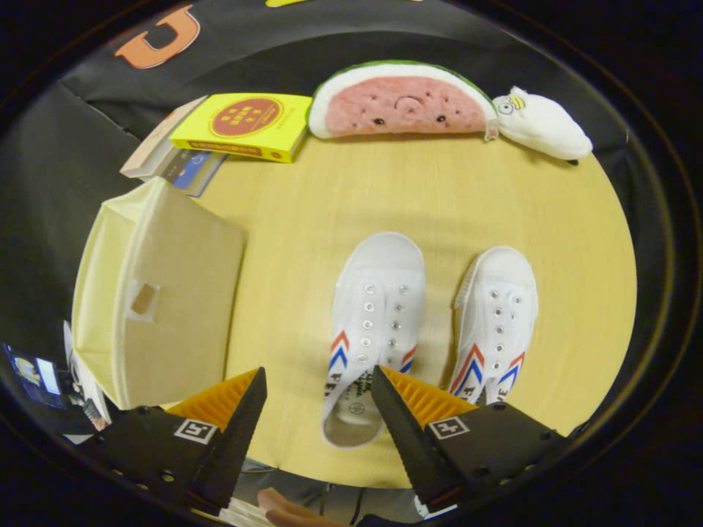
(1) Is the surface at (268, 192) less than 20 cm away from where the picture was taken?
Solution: No.
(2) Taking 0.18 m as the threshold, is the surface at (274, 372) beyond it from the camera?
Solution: Yes.
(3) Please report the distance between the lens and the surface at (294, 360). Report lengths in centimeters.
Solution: 25 cm.
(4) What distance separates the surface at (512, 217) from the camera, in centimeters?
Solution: 25 cm.
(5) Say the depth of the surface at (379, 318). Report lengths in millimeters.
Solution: 202 mm.
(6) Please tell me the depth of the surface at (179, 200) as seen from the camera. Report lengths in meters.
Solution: 0.19 m.
